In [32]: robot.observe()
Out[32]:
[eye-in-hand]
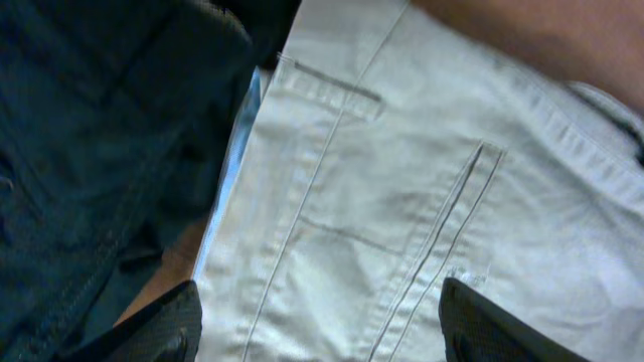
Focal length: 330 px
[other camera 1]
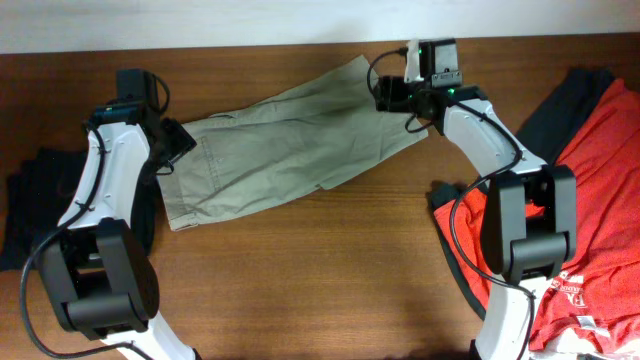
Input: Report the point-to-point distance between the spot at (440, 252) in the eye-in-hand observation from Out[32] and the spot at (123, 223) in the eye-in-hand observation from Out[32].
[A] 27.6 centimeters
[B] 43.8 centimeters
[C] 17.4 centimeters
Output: C
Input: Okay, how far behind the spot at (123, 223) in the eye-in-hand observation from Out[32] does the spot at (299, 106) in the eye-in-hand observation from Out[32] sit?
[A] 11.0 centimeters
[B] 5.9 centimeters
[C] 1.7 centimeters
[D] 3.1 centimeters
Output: D
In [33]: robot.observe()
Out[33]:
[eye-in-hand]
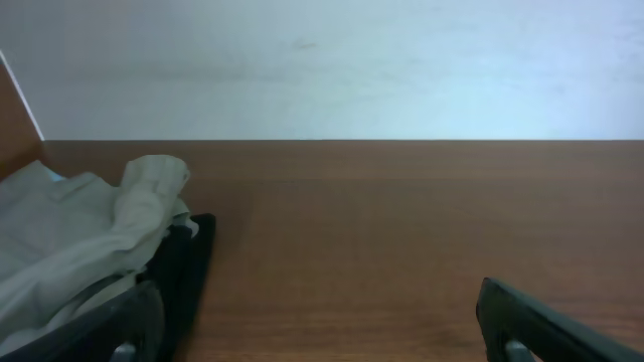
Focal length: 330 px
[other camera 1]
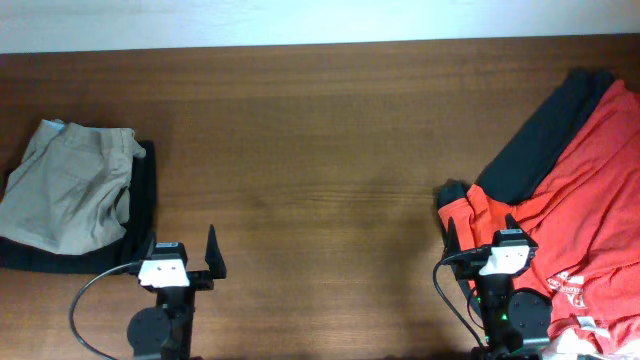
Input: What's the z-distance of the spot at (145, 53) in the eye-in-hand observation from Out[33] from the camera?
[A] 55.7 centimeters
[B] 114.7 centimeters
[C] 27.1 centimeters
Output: A
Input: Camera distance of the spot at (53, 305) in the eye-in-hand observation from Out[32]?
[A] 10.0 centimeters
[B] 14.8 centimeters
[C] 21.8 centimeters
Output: B
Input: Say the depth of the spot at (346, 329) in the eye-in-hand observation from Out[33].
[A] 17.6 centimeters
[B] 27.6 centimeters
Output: B
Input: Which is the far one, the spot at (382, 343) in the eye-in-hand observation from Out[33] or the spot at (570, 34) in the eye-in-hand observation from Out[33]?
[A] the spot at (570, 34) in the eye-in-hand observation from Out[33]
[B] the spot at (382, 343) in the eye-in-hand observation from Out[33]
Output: A
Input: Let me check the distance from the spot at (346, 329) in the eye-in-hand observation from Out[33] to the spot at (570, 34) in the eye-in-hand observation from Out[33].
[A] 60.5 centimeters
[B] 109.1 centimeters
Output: A
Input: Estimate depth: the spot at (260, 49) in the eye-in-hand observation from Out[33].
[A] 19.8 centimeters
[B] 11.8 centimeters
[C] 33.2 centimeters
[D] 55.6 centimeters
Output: D
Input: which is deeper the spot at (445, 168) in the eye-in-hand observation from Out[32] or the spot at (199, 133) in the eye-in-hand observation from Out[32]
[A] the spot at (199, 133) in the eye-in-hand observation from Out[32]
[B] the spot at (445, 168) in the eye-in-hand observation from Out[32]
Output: B
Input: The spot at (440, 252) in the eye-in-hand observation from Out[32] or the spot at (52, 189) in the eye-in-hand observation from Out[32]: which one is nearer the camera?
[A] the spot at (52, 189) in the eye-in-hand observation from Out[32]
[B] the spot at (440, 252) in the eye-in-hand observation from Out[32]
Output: A
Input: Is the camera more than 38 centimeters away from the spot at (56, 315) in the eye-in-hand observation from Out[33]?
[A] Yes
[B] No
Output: B
